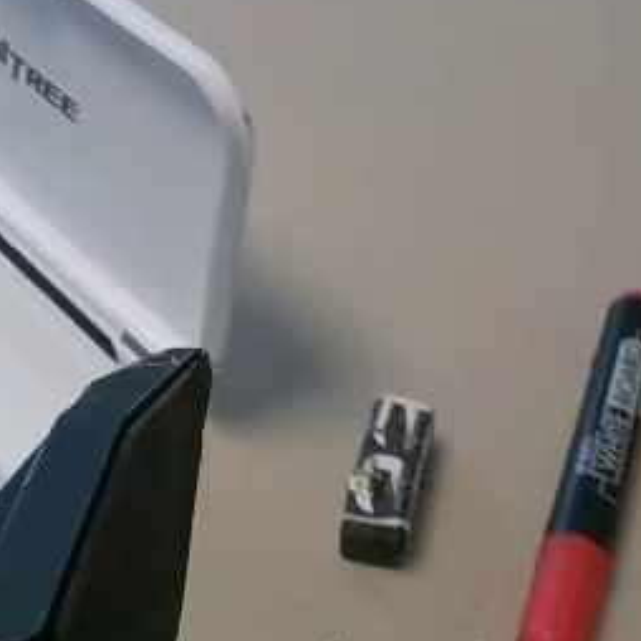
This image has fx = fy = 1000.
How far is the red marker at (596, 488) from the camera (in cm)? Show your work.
Physical size ≈ 1.6 cm
Opposite edges: (562, 480), (623, 495)
Apparent size = √((623 - 562)² + (495 - 480)²) = 63 px
Distance from the camera = focal length · physical size / apparent size = 1000 · 1.6 / 63 = 25.4 cm
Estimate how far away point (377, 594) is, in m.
0.238
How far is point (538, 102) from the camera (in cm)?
38.2
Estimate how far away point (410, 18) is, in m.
0.416
